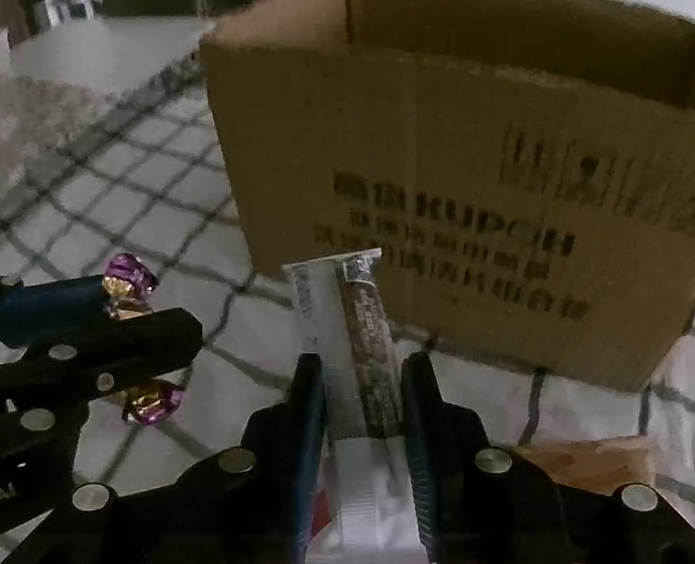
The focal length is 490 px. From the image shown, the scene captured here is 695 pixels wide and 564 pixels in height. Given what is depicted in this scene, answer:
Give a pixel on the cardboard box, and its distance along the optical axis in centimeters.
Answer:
(481,197), 17.4 centimeters

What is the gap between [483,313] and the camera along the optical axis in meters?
0.221

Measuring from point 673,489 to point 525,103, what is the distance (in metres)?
0.184

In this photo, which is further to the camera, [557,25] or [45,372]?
[557,25]

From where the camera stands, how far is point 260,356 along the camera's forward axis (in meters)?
0.252

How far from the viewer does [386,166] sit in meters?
0.185

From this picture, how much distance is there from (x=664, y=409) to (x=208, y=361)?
23.8cm

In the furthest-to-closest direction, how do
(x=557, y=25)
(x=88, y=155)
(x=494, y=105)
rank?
(x=88, y=155), (x=557, y=25), (x=494, y=105)

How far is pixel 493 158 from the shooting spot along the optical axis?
0.523ft

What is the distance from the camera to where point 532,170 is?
0.509 ft

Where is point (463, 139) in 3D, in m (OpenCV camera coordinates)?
(0.040, -0.049, 0.160)

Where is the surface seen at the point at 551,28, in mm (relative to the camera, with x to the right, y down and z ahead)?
(116, -142, 233)

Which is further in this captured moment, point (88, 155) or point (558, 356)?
point (88, 155)

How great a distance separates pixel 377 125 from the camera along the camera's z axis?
174mm

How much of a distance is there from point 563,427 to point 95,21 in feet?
3.857

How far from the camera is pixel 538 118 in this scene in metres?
0.141

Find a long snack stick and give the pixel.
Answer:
(366,346)

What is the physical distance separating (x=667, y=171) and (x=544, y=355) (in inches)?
4.57

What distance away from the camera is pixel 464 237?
0.192m
